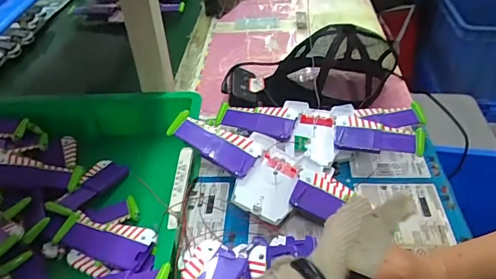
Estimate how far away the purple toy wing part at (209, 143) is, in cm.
54.2
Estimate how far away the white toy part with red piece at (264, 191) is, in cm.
52.8
